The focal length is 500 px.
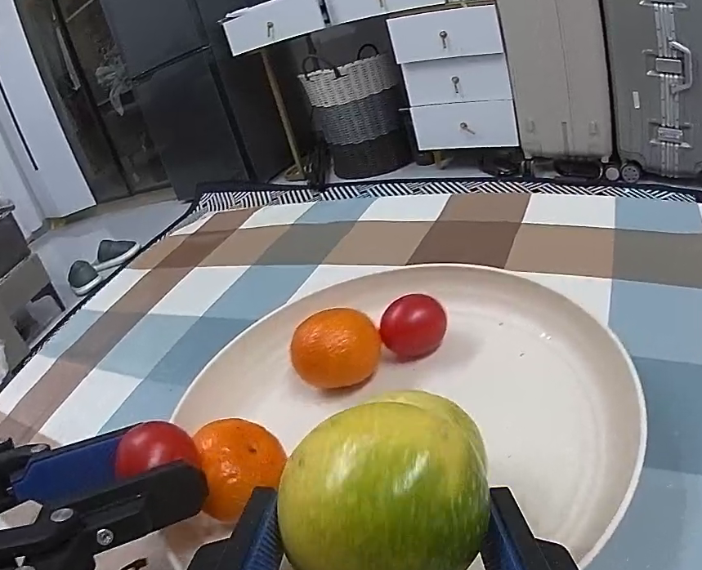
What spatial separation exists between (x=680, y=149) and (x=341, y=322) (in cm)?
175.9

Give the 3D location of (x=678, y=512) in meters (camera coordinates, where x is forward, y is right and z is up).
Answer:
(0.138, 0.118, -0.077)

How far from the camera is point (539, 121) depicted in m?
1.672

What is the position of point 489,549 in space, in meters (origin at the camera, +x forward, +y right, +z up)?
(0.098, 0.031, -0.058)

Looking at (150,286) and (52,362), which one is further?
(150,286)

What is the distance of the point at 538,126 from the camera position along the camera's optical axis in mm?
1685

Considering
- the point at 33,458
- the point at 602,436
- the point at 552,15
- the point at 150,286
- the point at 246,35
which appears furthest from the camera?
the point at 246,35

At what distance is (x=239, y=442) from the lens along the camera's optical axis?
7.05 inches

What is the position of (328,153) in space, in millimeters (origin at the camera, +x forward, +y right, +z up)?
(2311, -111, 621)

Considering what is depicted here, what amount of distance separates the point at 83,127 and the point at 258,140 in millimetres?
1639

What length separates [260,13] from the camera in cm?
181.8

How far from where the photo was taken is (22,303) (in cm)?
163.5

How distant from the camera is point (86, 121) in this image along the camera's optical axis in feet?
9.878

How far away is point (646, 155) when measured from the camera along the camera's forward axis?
1.536 meters

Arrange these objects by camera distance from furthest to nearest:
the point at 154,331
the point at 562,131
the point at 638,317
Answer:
the point at 562,131 > the point at 154,331 > the point at 638,317

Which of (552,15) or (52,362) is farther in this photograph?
(552,15)

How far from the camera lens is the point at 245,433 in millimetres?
184

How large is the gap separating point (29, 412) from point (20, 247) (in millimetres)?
1691

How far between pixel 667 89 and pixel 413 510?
1.801m

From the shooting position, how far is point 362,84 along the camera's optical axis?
76.19 inches

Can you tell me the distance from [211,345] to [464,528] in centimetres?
25.3

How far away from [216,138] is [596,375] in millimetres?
2434

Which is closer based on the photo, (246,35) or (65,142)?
(246,35)
